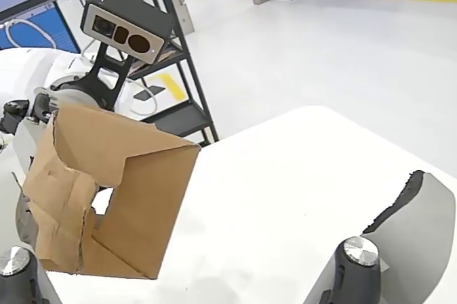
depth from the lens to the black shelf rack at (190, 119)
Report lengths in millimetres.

1427 mm.

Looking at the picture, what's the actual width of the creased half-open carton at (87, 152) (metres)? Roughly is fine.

0.08 m.

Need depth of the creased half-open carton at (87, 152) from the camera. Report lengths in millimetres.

166 mm.

